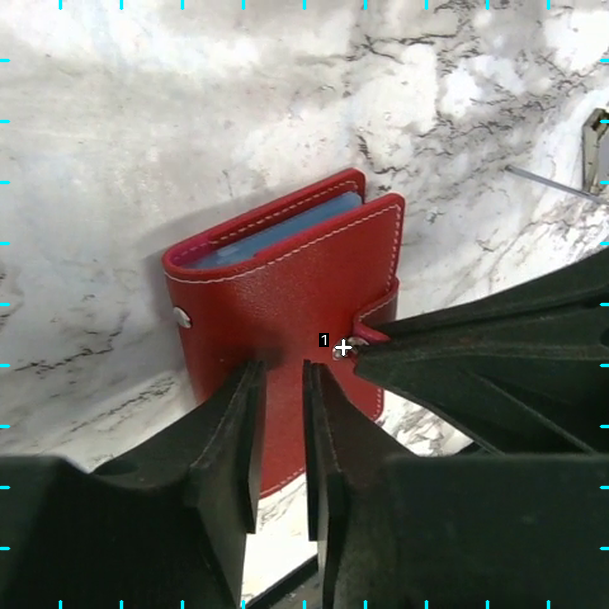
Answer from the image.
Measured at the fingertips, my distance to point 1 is 0.030 m.
